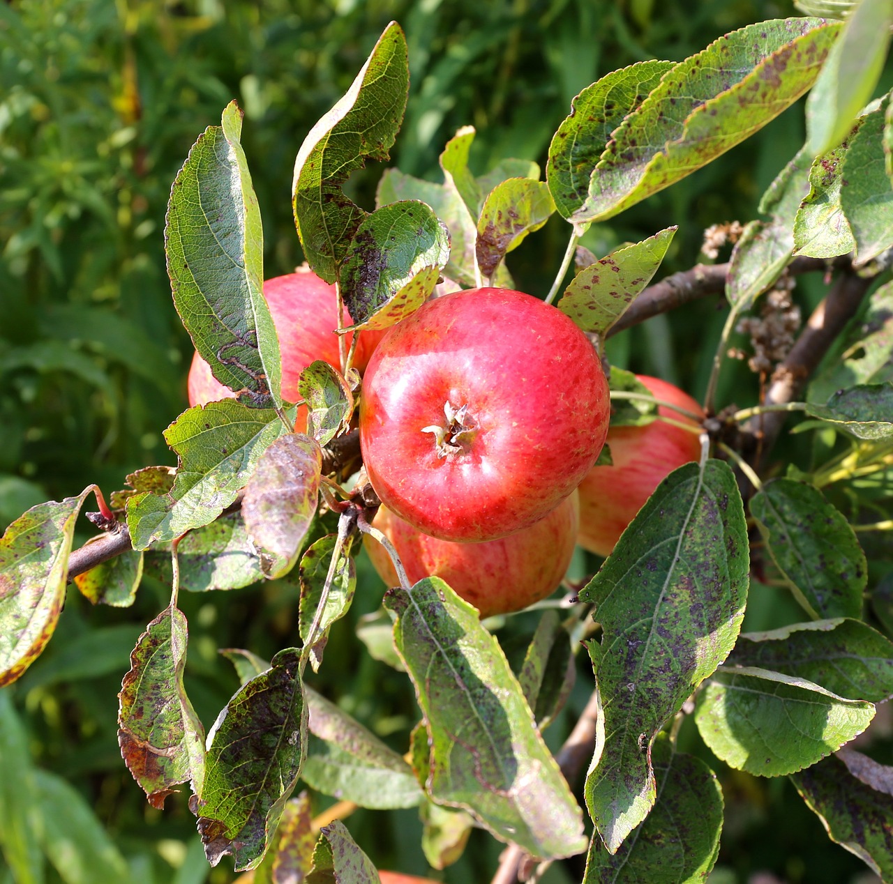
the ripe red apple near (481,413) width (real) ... 2.5 in
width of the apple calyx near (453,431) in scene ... 0.6 in
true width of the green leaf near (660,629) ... 1.6 in
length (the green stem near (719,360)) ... 1.4 in
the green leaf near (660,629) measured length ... 4.1 in
